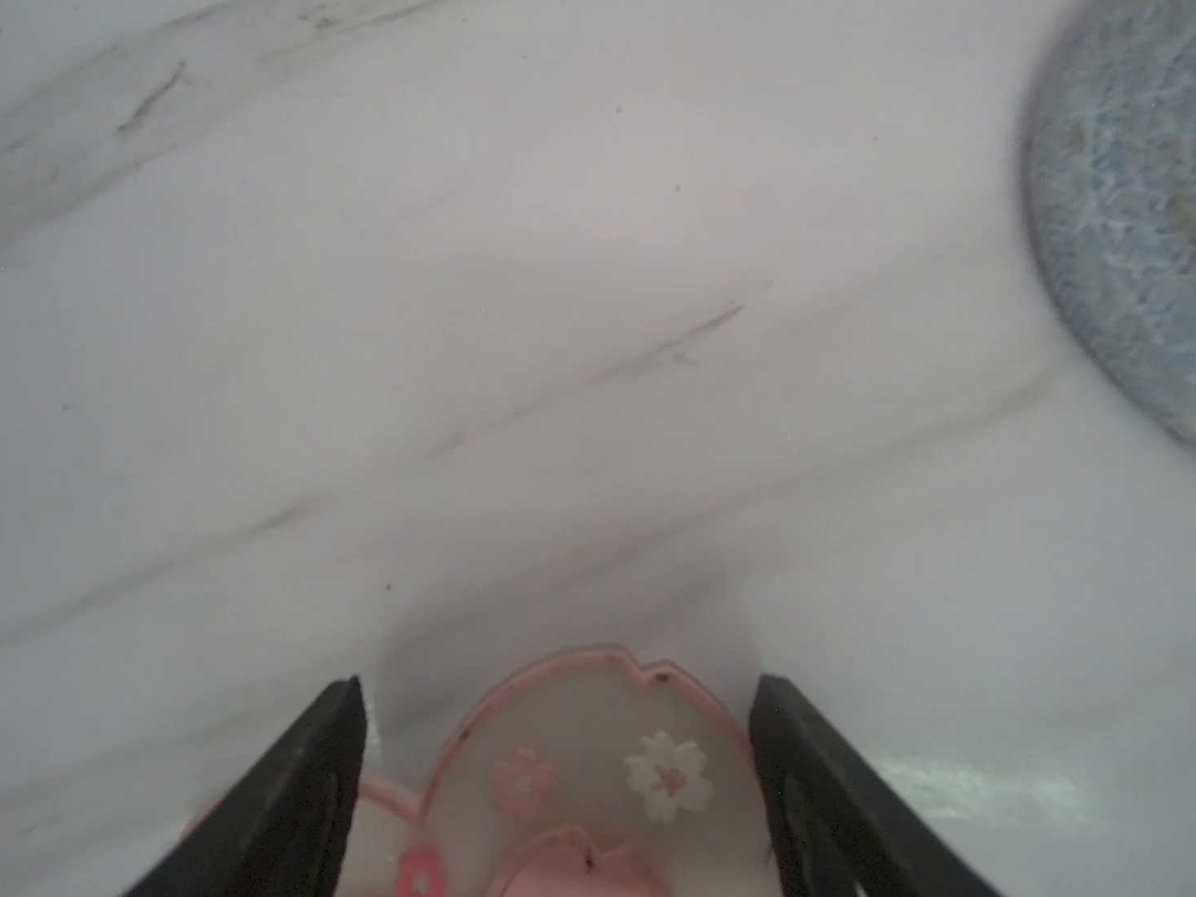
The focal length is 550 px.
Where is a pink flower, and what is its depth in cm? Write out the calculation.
Position in the image: (526, 776)
Opposite edges: (494, 770), (547, 796)
Span in the image = sqrt((547 - 494)^2 + (796 - 770)^2) = 59 px
Actual span: about 1.0 cm
Depth = focal length * actual span / span in the image = 550 * 1.0 / 59 = 9.3 cm
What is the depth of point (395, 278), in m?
0.11
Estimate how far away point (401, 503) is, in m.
0.11
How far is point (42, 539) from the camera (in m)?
0.11
